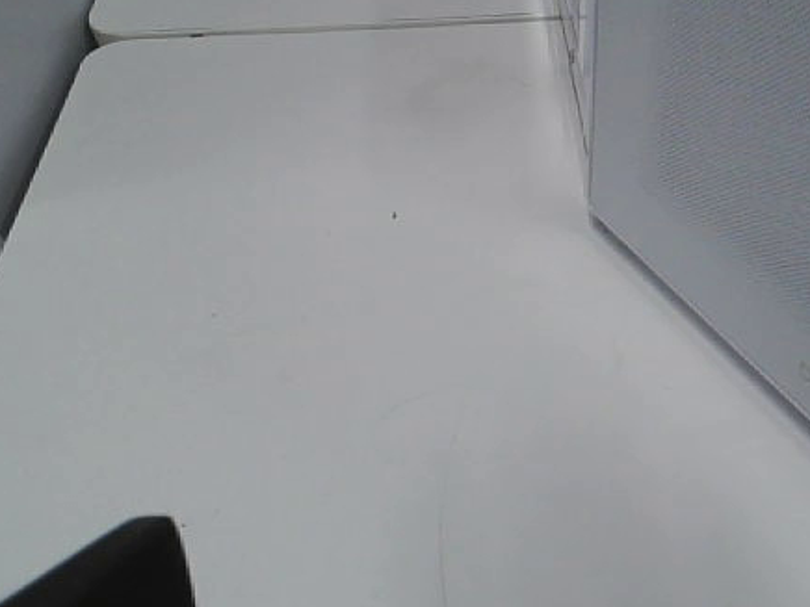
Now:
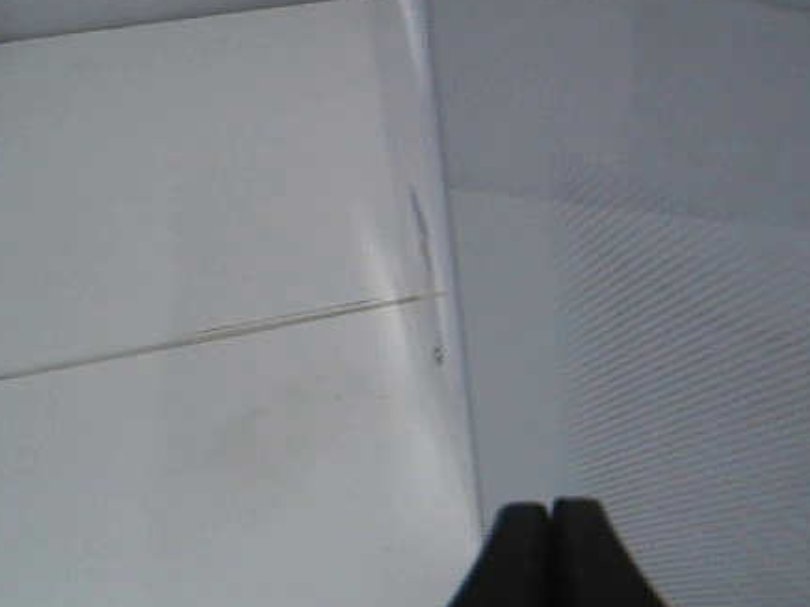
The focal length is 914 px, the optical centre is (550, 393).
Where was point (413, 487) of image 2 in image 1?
[542, 146]
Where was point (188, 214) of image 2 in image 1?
out of view
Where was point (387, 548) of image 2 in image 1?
[520, 180]
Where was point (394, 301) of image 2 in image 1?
[543, 18]
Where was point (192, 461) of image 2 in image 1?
[391, 108]
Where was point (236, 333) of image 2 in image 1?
[423, 25]
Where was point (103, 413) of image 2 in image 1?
[328, 68]
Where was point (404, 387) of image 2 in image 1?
[543, 79]
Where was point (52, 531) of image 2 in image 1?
[300, 139]
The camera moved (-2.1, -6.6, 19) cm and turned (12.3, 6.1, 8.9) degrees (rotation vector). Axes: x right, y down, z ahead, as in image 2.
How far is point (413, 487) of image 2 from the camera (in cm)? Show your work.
In image 1: (542, 146)
Lens distortion: small
Without the rotation = (542, 146) rotated by (-12.3, -6.1, -8.9) degrees = (424, 358)
Parallax in y = 358 - 487 = -129 px
Pixels from centre = 358 - 393 = -35 px
Depth = (focal length * move down - pixels from centre * move ahead) / parallax = (914 * (-6.6) - (-35) * 19) / (-129) = (-6032.4 - (-665)) / (-129) = -5367.4 / (-129) = 41.6 cm
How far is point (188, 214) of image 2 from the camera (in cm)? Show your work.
In image 1: out of view, so can't triangulate
Depth by eye ≈ 62.6 cm
